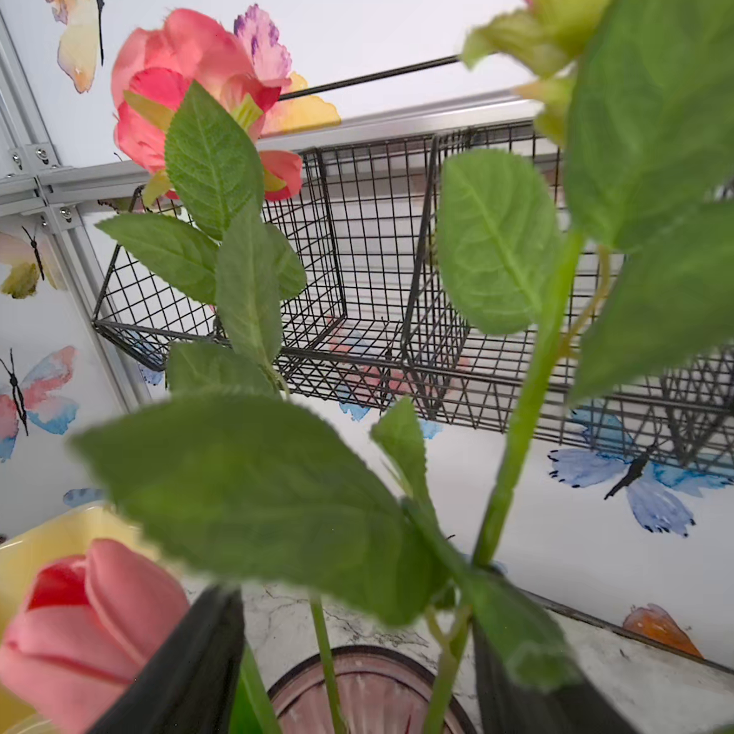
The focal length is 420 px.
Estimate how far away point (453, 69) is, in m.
0.28
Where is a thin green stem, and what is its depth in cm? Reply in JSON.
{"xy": [332, 680], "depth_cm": 16.9}
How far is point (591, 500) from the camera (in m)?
0.36
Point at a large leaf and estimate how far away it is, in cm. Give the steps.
Position in the image: (215, 169)
Edges: (175, 188), (242, 129)
Size in the image = sqrt((242 - 175)^2 + (188 - 129)^2) = 89 px
Physical size: about 3.8 cm
Distance from the camera = focal length * physical size / size in the image = 420 * 3.8 / 89 = 17.9 cm
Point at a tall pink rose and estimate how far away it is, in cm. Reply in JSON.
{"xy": [186, 52], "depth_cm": 17.2}
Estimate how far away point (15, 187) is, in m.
0.46
